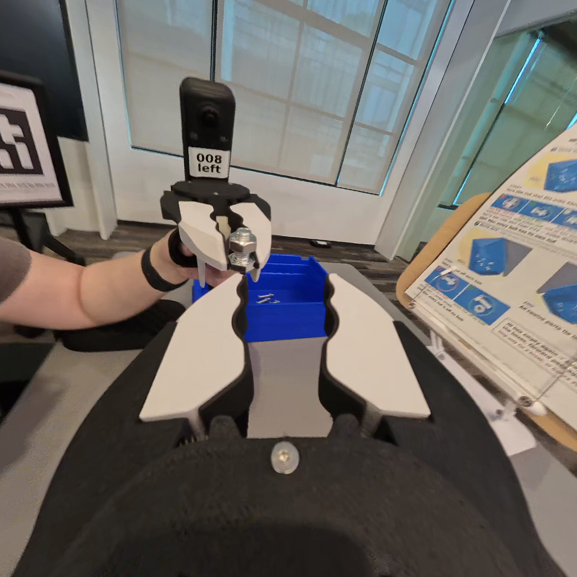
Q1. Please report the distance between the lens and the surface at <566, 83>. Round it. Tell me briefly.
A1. Around 129 inches.

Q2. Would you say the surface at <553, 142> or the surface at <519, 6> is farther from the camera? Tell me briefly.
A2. That would be the surface at <519, 6>.

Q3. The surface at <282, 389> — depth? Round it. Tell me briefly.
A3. Somewhere near 16 inches.

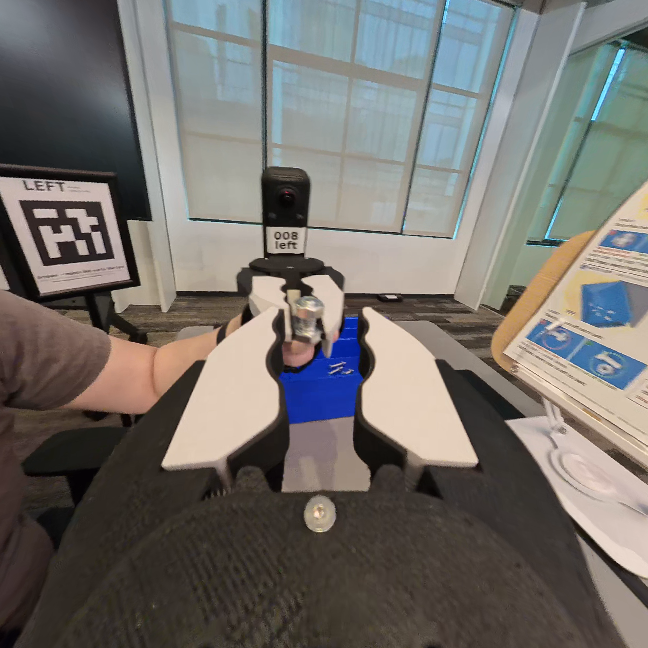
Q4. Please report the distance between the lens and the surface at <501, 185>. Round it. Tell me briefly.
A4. Around 114 inches.

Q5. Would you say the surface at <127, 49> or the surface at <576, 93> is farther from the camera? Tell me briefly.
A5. That would be the surface at <576, 93>.

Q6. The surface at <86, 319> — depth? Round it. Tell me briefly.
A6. Somewhere near 83 inches.

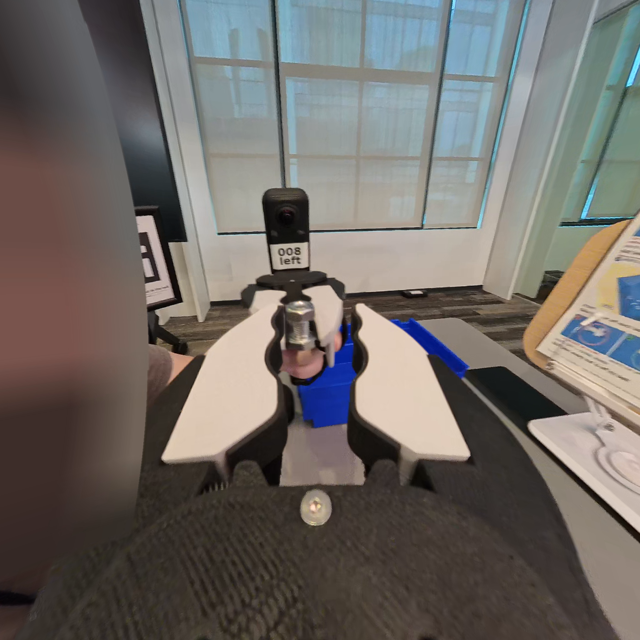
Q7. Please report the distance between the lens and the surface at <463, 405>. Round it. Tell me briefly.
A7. Around 3 inches.

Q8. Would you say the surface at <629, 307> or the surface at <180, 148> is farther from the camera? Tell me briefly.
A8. That would be the surface at <180, 148>.

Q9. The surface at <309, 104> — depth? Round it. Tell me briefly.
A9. Somewhere near 97 inches.

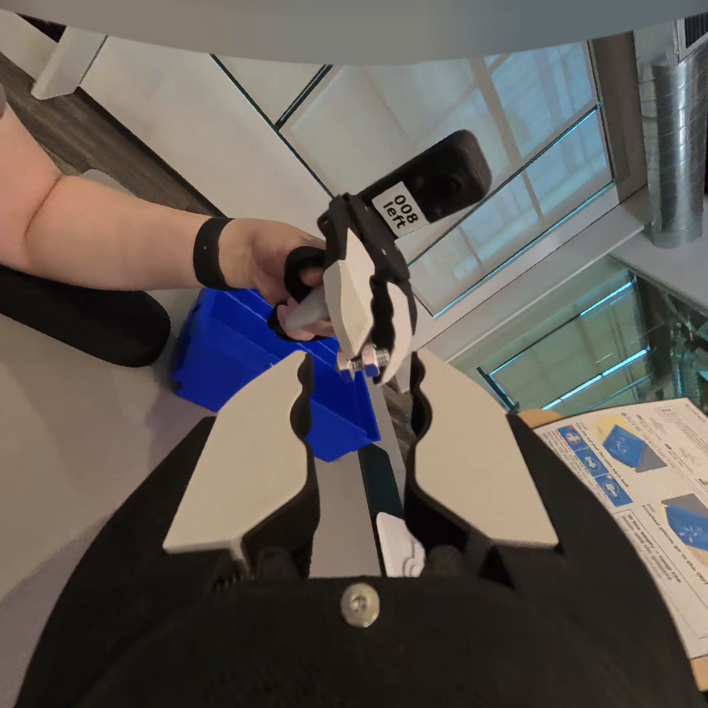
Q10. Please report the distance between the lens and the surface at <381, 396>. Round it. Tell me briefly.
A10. Around 37 inches.

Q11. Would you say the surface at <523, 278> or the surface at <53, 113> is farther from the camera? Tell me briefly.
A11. That would be the surface at <523, 278>.

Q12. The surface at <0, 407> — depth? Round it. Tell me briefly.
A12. Somewhere near 11 inches.

